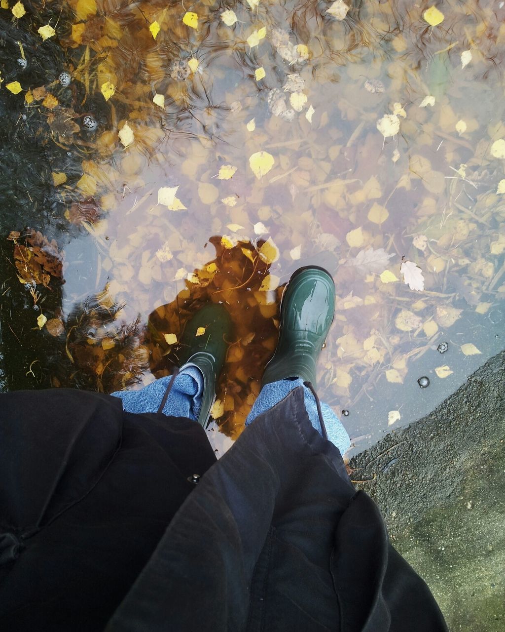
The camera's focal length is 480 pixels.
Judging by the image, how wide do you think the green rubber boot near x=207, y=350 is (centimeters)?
8.9 centimeters

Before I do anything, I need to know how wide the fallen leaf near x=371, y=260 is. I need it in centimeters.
4.6 centimeters

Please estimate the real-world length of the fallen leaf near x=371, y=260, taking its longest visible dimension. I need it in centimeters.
9.3 centimeters

